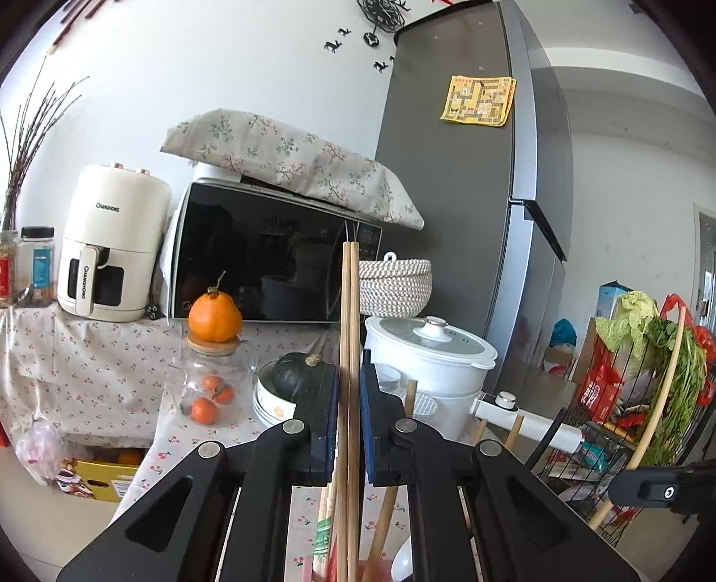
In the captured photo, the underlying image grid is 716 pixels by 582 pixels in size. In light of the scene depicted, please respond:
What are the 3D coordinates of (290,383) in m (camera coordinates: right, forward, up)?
(-0.087, 0.385, -0.120)

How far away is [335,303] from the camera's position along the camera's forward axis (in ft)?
2.093

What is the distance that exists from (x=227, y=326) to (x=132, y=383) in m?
0.284

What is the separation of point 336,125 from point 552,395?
6.966 feet

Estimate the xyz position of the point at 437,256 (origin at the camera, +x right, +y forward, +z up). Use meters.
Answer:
(0.248, 0.741, 0.129)

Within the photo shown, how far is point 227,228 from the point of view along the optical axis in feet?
1.443

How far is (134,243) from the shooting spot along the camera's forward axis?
38.9 centimetres

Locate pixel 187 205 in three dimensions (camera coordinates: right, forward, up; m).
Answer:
(-0.272, 0.382, 0.161)

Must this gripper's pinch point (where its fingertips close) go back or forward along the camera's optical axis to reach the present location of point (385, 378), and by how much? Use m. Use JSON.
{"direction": "forward", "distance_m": 0.204}

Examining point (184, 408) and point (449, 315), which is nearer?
point (184, 408)

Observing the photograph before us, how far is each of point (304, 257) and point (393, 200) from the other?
0.253m

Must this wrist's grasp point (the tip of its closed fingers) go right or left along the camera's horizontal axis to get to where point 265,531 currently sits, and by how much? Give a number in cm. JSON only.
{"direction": "left", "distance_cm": 1.7}

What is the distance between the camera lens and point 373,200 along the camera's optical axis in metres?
0.586

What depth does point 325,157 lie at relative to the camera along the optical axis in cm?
49.4

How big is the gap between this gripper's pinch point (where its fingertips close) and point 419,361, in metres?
0.253

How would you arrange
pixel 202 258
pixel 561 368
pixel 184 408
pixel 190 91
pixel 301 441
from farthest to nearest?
pixel 561 368 → pixel 190 91 → pixel 202 258 → pixel 184 408 → pixel 301 441

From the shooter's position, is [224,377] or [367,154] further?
[367,154]

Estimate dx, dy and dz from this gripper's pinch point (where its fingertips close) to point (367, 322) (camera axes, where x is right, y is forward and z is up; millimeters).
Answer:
(29, 331, 1)

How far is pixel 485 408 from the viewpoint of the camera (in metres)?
0.377

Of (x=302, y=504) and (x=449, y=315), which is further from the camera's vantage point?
(x=449, y=315)

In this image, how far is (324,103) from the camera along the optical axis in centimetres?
79.1

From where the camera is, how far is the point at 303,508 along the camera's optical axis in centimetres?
25.0

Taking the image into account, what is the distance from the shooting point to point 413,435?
0.240 feet

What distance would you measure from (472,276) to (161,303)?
0.735m

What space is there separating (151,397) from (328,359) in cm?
44.5

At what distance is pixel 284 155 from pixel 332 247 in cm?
22.6

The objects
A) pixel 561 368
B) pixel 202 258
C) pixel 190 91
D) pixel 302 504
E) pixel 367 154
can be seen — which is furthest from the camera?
pixel 561 368
